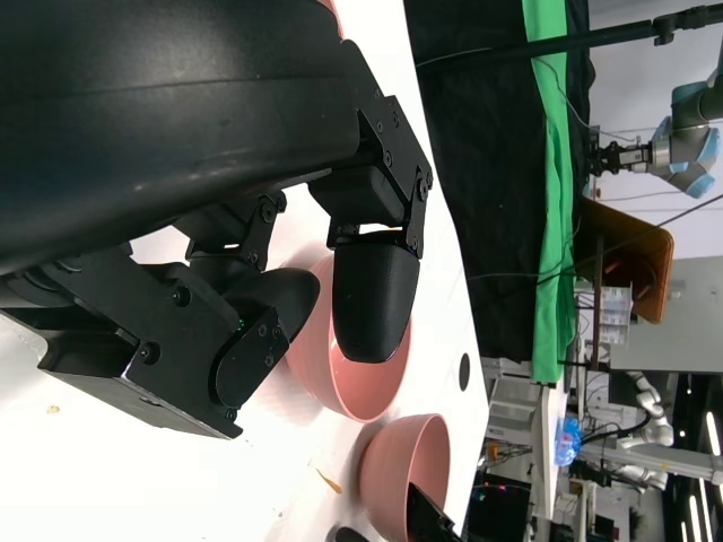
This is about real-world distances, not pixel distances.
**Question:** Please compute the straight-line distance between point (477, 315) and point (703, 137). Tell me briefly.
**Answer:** Roughly 69.2 cm in a straight line.

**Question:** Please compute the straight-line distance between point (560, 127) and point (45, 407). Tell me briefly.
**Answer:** Roughly 88.4 cm in a straight line.

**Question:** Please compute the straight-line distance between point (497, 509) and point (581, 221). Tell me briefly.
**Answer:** Roughly 186.6 cm in a straight line.

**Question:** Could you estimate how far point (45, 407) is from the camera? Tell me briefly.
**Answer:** 17.5 cm.

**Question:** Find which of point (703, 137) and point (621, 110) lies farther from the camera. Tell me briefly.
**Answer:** It's point (621, 110).

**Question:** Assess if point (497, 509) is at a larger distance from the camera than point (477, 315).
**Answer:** yes

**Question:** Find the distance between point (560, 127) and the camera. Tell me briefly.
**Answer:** Depth: 83.6 cm.

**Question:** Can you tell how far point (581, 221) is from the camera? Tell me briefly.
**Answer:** Its depth is about 119.2 cm.

